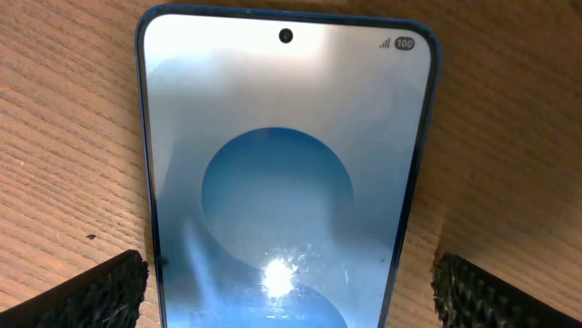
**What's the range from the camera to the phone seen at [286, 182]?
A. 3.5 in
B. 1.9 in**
A

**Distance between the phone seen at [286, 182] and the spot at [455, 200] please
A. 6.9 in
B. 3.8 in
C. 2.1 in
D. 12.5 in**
C

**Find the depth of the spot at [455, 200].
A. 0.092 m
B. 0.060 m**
A

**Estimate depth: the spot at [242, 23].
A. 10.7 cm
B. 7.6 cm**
B

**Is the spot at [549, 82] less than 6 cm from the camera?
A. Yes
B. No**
B

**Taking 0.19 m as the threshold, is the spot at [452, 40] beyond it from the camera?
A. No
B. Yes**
A

